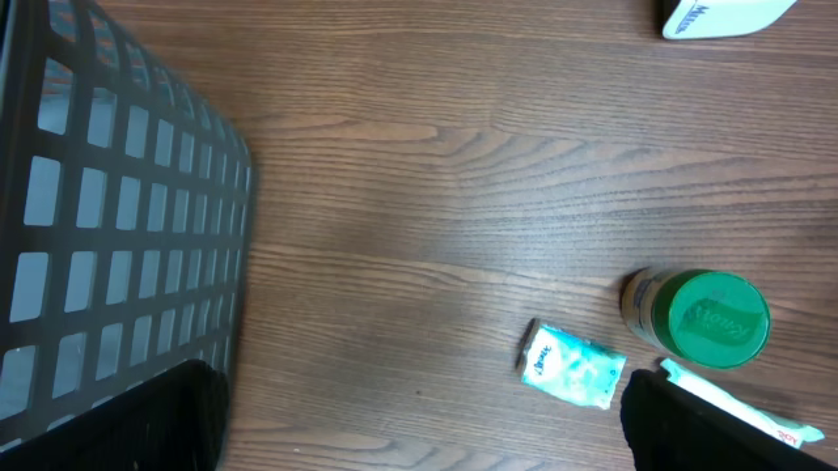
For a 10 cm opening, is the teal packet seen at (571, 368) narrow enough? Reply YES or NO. YES
